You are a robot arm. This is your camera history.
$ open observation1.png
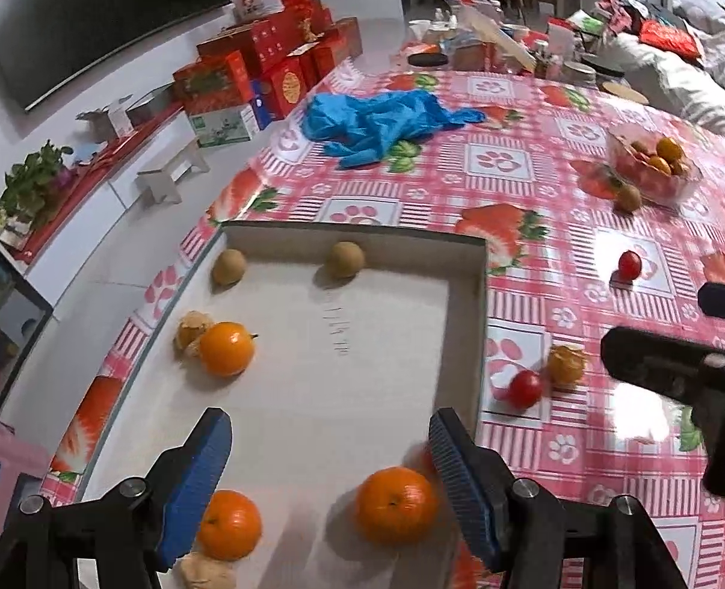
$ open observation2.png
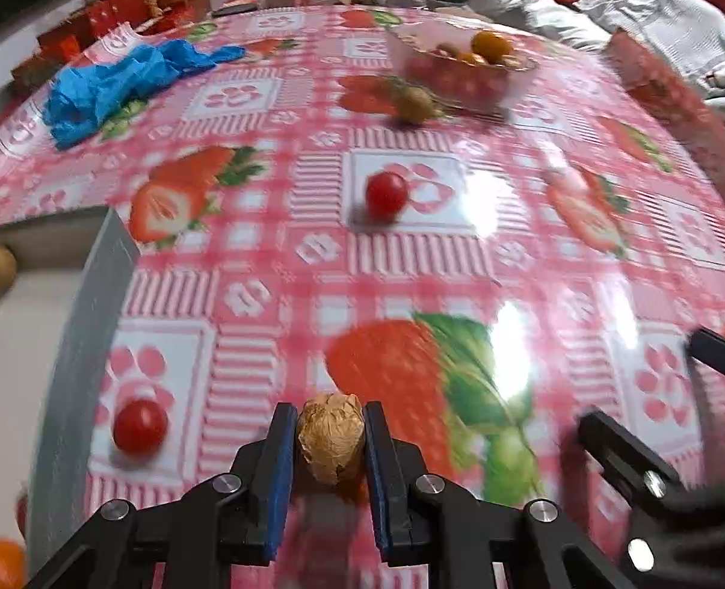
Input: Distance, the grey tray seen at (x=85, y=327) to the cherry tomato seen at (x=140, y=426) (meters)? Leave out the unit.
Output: 0.049
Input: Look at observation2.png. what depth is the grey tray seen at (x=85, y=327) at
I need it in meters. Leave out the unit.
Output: 0.117
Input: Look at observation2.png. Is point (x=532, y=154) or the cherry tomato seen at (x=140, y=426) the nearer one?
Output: cherry tomato seen at (x=140, y=426)
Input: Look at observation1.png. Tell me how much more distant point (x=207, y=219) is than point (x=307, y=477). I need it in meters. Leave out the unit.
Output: 0.115
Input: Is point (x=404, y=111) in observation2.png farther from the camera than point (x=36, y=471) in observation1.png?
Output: No
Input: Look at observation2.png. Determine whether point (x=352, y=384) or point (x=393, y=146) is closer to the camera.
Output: point (x=352, y=384)
